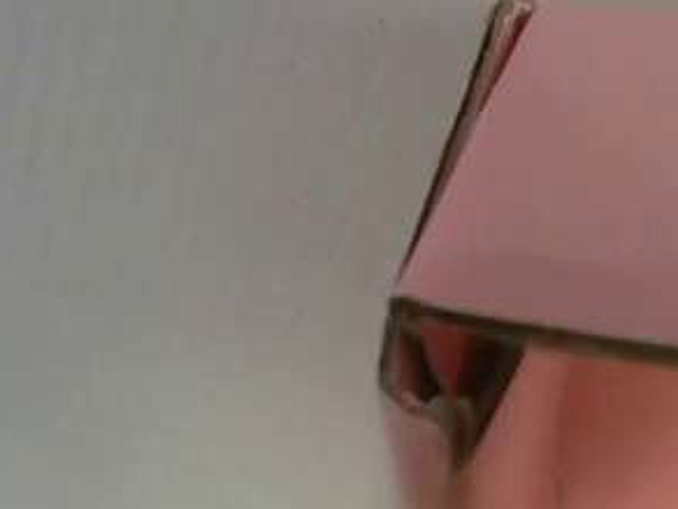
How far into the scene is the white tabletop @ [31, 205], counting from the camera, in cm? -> I'd estimate 14.6 cm.
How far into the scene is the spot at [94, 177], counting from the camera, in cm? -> I'd estimate 13.9 cm.
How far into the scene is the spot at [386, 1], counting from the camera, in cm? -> I'd estimate 11.1 cm.
